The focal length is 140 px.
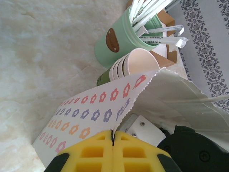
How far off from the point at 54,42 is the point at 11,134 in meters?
0.22

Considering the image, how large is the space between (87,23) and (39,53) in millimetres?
169

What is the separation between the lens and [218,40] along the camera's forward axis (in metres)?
0.60

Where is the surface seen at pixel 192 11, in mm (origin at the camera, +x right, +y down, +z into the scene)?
(364, -348, 663)

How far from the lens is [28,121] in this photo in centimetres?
27.9

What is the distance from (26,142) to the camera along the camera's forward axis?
270 mm

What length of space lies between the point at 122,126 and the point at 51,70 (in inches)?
8.99

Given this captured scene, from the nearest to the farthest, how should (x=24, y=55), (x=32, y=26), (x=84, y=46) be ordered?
(x=24, y=55) → (x=32, y=26) → (x=84, y=46)

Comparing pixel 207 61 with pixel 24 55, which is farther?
pixel 207 61

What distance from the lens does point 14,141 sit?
0.854ft

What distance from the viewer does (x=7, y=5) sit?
0.30 m

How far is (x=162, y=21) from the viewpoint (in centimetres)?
60.0

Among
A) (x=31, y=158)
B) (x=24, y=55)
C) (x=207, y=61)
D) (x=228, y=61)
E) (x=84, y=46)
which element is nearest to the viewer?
(x=31, y=158)

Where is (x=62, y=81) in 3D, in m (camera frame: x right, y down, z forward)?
(-0.125, -0.011, 0.335)

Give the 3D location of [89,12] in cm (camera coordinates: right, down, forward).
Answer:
(-7.4, -22.4, 42.5)

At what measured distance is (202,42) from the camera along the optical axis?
0.65 m

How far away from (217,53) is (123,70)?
57.2 centimetres

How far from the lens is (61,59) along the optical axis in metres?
0.34

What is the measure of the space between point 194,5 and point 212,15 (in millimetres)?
99

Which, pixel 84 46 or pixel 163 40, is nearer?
pixel 163 40

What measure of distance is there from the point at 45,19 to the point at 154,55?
0.34m

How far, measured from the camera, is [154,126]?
0.627 ft

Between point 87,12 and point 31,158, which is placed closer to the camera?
point 31,158
